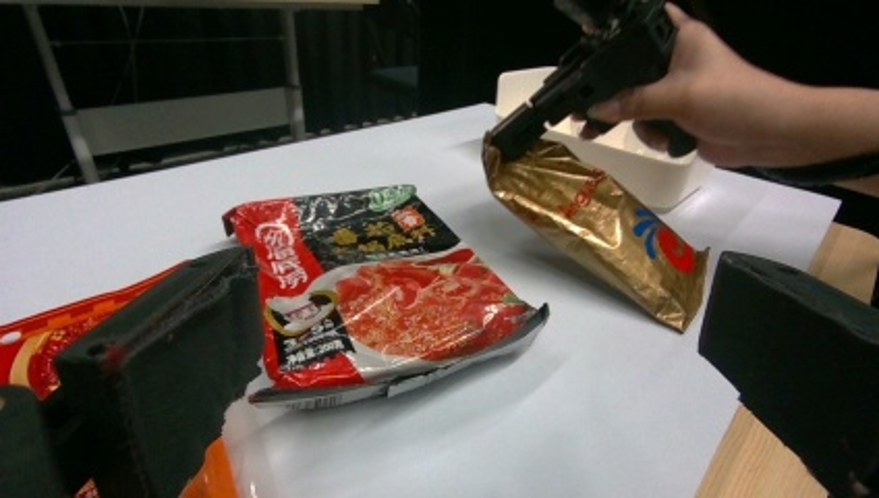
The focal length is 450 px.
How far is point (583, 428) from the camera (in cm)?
21.9
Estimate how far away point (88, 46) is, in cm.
152.6
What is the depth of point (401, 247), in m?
0.313
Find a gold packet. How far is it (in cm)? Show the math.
Location: (562, 196)
Edges: (568, 256), (619, 185)
Apparent span = √((619 - 568)² + (256 - 185)²) = 87 px
Actual span ≈ 6.4 cm
Depth = focal length × actual span / apparent span = 450 × 6.4 / 87 = 33.1 cm
